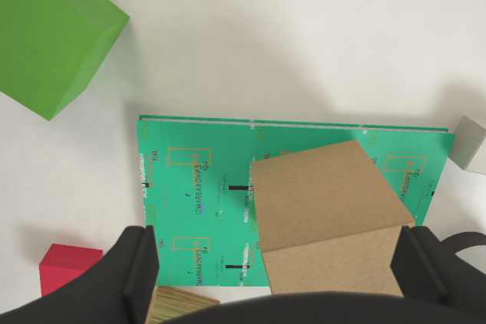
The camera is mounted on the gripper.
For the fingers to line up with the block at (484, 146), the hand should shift 120 mm right.
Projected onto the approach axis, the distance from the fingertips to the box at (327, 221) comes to 41 mm.
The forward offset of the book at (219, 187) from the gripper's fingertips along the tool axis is 107 mm.
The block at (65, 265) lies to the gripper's left.
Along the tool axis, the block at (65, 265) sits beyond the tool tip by 93 mm.
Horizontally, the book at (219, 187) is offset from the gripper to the left.
